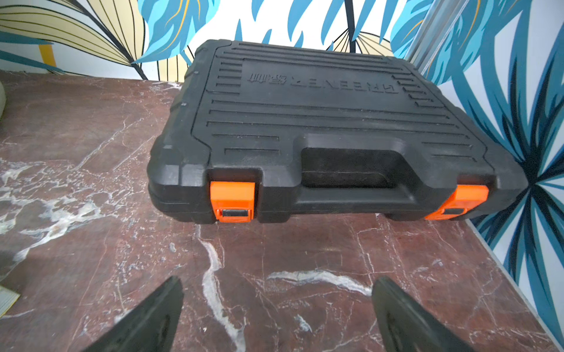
The point at column 371, row 74 lies at roughly 0.299 m from the camera.
In camera coordinates, the point at column 42, row 24 has a depth of 0.322 m.
For the point at column 55, row 199 versus the point at column 150, row 133, the deeper object is the point at column 150, row 133.
The range from the camera to the point at column 167, row 113 is 0.313 m.
The point at column 240, row 122 appears at a camera distance of 0.195 m.
The point at column 391, row 175 is at a depth of 0.217 m.
